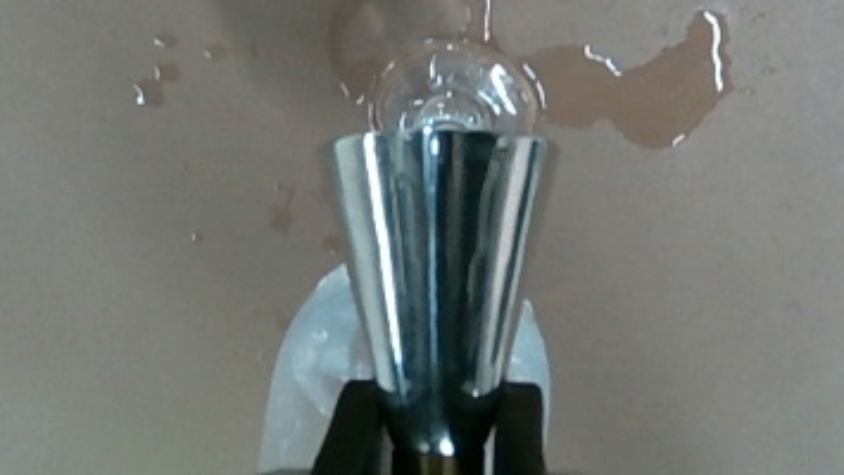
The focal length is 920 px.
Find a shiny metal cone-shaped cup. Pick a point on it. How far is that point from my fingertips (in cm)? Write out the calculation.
Where the fingertips would meet: pixel (439, 472), depth: about 16.4 cm
Shiny metal cone-shaped cup: pixel (433, 198), depth: about 14.1 cm
Forward = object depth - fingertip depth = 14.1 - 16.4 = -2.3 cm
Right of the fingertips: about 0.1 cm
Down from the fingertips: about -5.1 cm
Total distance = sqrt(forward^2 + right^2 + down^2) = sqrt((-2.3)^2 + 0.1^2 + (-5.1)^2) = 5.6 cm
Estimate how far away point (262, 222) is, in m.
0.41
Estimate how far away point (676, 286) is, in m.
0.42
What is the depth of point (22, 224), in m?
0.41
